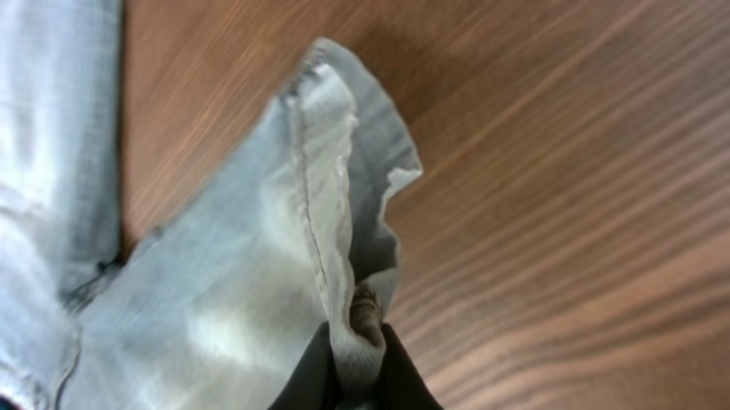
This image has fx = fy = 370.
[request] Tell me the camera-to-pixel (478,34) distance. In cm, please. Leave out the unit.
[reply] 18.4
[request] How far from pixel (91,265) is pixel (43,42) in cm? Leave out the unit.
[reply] 17.8
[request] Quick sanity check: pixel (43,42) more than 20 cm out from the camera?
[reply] Yes
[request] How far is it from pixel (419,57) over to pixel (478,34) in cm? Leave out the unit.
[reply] 3.1
